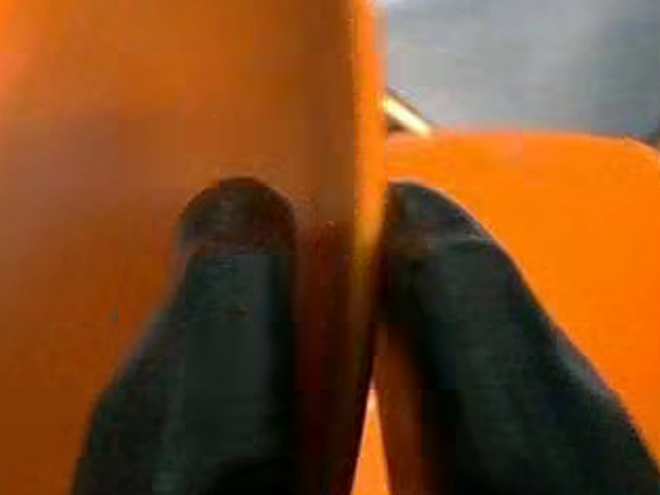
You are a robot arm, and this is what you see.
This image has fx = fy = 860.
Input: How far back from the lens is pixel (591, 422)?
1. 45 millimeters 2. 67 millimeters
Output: 2. 67 millimeters
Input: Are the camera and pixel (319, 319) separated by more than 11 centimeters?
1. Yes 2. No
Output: 2. No
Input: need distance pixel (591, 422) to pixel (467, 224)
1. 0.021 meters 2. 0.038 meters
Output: 1. 0.021 meters
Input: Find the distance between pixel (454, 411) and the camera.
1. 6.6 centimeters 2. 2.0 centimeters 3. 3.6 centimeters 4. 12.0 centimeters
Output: 1. 6.6 centimeters
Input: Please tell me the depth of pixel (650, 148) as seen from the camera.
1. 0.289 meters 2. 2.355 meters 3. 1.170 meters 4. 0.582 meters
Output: 1. 0.289 meters
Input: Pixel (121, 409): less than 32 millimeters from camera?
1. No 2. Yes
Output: 1. No
